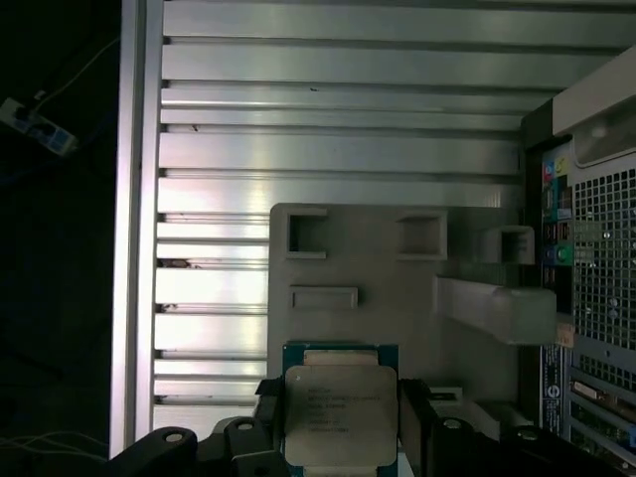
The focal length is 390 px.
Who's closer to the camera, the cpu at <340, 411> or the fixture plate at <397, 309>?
The cpu
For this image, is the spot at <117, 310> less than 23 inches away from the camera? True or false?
True
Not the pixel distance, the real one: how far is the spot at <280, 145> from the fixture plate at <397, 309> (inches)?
Roughly 6.9 inches
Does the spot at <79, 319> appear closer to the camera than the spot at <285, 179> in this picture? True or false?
False
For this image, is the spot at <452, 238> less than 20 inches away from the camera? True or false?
True
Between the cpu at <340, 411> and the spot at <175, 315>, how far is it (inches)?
Roughly 9.4 inches
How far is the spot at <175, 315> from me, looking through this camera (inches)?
Roughly 13.4 inches
